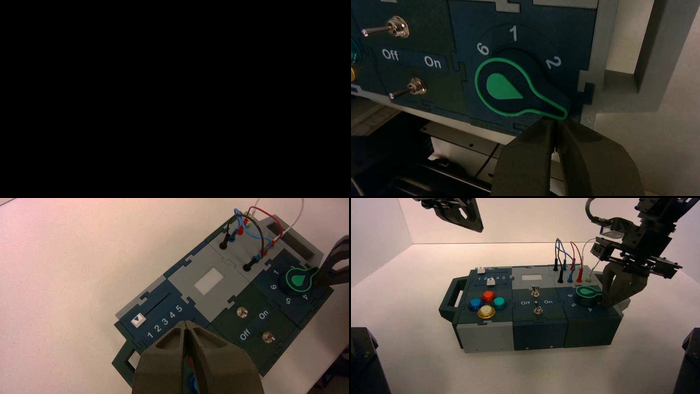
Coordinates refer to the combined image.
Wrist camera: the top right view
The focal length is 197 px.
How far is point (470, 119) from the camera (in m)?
0.18
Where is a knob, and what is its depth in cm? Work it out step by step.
Pixel: (505, 87)
Opposite edges: (497, 112), (542, 74)
Span in pixels = √((542 - 497)² + (112 - 74)²) = 59 px
Physical span ≈ 4.1 cm
Distance from the camera = focal length · physical span / span in pixels = 197 · 4.1 / 59 = 13.7 cm
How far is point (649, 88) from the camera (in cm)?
11.9
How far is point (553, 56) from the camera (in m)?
0.13
